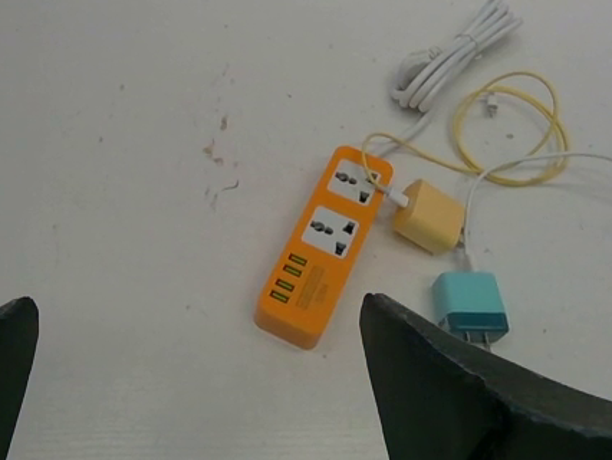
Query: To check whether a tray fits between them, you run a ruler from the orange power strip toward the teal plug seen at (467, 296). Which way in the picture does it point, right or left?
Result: Right.
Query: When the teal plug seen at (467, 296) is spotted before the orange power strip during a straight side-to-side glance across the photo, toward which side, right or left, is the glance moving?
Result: Left.
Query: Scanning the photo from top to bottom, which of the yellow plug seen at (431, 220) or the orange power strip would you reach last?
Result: The orange power strip.
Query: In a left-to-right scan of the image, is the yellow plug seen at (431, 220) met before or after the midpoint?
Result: After.
